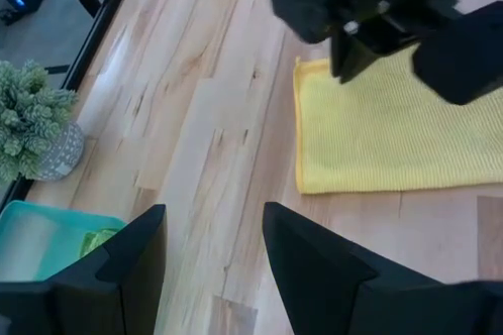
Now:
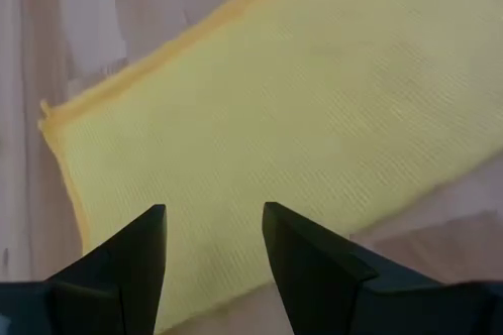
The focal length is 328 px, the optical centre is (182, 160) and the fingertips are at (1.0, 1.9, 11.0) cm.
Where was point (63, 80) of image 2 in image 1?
[308, 49]
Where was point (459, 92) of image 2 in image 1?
out of view
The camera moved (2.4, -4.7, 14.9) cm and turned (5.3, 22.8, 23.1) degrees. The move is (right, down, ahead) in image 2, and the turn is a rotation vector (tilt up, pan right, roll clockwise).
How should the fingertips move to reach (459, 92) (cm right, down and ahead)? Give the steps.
In image 1: out of view, so can't triangulate
Depth by eye ≈ 13.9 cm
Right of the camera ≈ 11.9 cm
Down from the camera ≈ -2.9 cm
From the fingertips = (right, down, depth) - fingertips = (11.9, -2.9, 13.9) - (1.0, 1.9, 11.0) = (10.9, -4.8, 2.9) cm
Between the fingers? no
